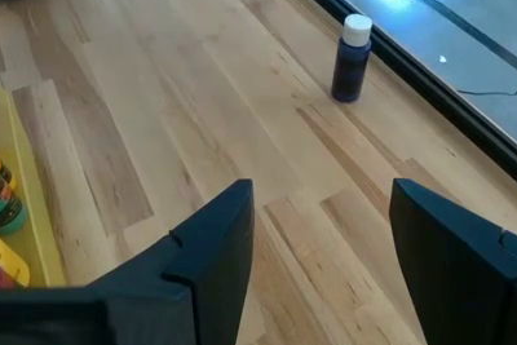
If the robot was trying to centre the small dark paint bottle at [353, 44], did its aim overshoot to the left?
yes
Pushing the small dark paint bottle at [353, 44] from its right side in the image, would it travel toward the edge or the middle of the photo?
the middle
